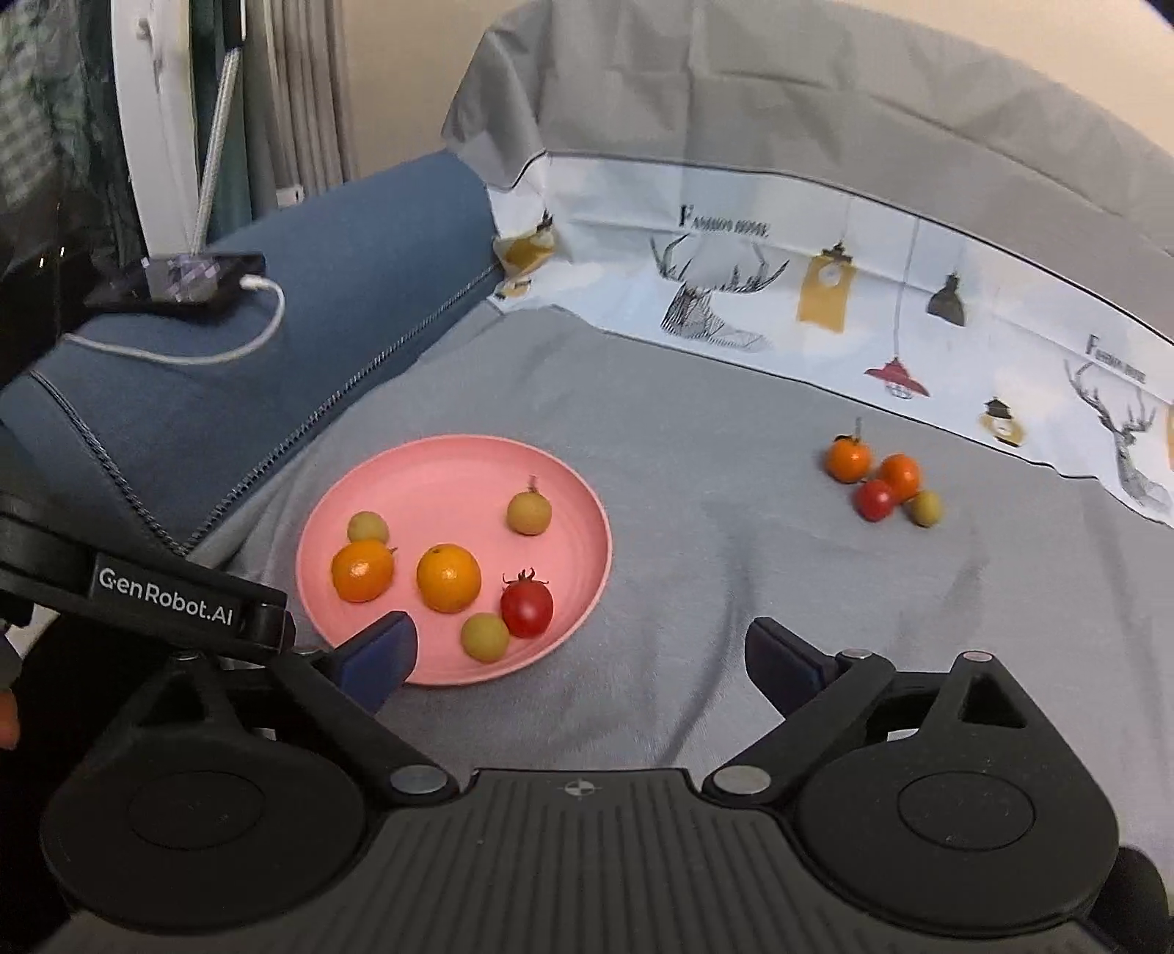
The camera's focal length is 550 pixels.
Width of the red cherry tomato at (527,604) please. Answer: The true width of the red cherry tomato at (527,604) is 3.1 cm.
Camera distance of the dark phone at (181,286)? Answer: The depth of the dark phone at (181,286) is 29.2 cm.
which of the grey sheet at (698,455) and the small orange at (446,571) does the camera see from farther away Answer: Comparing the grey sheet at (698,455) with the small orange at (446,571), the object at greater depth is the grey sheet.
